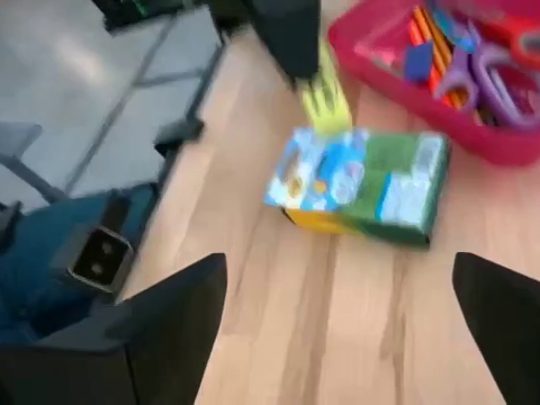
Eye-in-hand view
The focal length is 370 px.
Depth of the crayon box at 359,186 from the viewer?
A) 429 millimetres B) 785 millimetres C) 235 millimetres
C
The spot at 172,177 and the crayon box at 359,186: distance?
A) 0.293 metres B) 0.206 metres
B
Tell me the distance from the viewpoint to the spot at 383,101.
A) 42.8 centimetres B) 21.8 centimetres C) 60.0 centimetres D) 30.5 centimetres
D
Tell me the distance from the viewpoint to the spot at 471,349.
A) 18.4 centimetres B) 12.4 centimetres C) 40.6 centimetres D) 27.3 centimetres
A
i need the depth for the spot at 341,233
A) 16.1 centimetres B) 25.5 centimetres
B
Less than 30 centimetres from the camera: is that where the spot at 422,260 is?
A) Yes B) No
A
